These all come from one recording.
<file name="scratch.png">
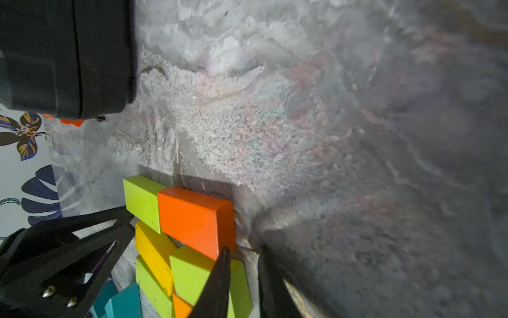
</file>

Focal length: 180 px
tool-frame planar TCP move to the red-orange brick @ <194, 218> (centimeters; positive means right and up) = -3.0, 1.3
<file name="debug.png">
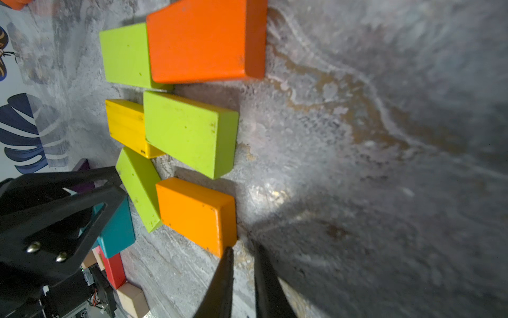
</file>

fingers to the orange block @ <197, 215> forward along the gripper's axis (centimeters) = 0.9
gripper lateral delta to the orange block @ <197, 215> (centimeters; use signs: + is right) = -2.7
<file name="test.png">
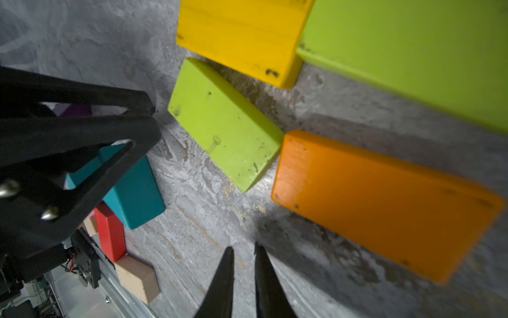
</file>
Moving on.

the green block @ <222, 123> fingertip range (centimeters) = 6.7
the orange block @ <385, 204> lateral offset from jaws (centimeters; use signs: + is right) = 4.5
